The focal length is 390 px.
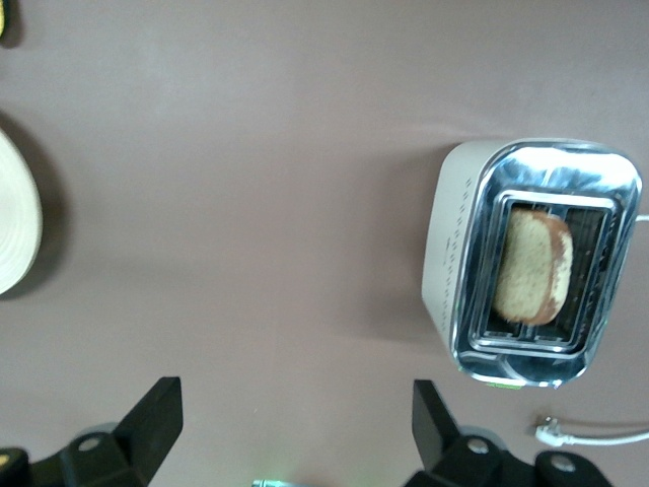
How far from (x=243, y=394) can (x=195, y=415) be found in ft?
0.311

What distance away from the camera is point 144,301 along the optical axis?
1.960ft

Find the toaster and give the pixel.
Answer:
[446, 244]

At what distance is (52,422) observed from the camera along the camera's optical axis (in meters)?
0.660

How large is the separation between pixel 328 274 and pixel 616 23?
48.2cm

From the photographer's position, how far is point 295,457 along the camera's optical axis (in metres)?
0.659

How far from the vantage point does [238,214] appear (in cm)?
55.7

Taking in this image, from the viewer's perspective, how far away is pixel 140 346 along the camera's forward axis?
617 millimetres

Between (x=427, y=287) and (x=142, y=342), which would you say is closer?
(x=427, y=287)

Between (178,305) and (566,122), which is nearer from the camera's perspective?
(566,122)

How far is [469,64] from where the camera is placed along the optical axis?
0.496 metres

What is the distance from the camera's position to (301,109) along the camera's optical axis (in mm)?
517

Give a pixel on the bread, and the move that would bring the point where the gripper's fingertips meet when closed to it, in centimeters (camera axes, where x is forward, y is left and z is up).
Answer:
[532,266], offset (18.9, -19.7, 4.1)

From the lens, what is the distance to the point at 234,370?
62.1 centimetres

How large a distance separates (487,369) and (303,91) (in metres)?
0.399

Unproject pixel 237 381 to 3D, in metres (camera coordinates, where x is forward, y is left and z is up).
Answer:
(0.626, 0.143, -0.219)

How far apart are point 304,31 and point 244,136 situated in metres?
0.152

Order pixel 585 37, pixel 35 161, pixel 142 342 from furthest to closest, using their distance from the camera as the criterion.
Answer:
1. pixel 142 342
2. pixel 35 161
3. pixel 585 37

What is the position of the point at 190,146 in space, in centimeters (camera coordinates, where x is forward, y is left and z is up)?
(53.5, 18.7, 13.5)
